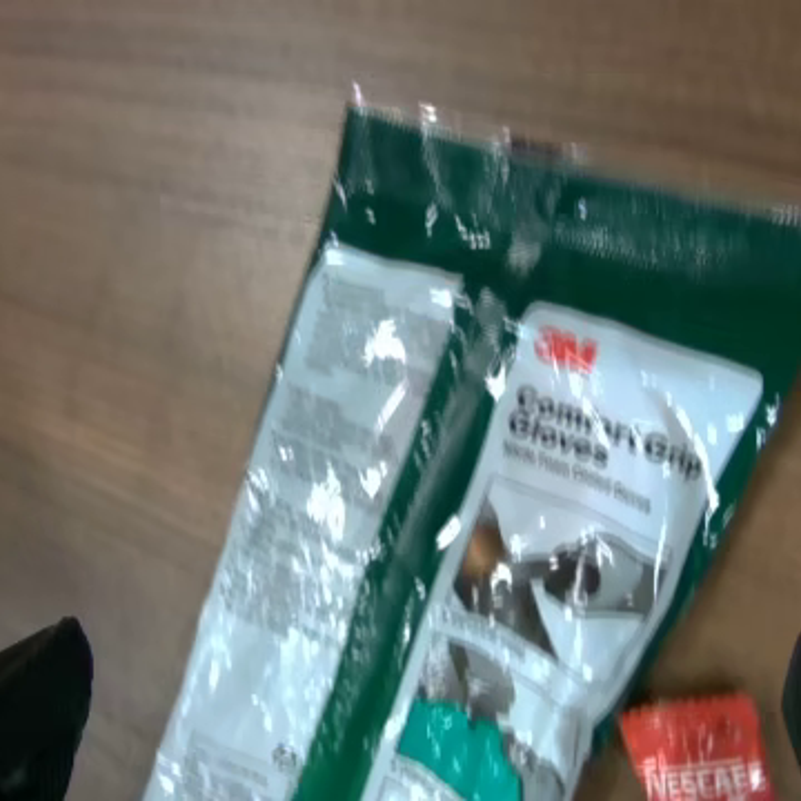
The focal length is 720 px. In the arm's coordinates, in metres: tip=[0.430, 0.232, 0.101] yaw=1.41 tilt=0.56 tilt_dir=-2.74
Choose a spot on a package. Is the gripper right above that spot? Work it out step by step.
Package: at (557, 314)
Going straight down, the gripper lands at: (560, 544)
Gap right in the picture ~ -0.001 m
Gap up in the picture ~ 0.060 m
Picture right, in the arm's axes = (cos(yaw), sin(yaw)) = (cos(1.41), sin(1.41)) = (0.160, 0.987)
Picture up, in the arm's axes = (-sin(yaw), cos(yaw)) = (-0.987, 0.160)
Move = gap right * picture right + gap up * picture up = -0.001 * (0.160, 0.987) + 0.060 * (-0.987, 0.160) = (-0.059, 0.009) m
Target = tip + move = (0.430, 0.232) + (-0.059, 0.009) = (0.371, 0.241) m
Length of the move = sqrt((-0.059)**2 + 0.009**2) = 0.060 m
Lined up (within 0.02 m)? 0.060 >= 0.02, so no
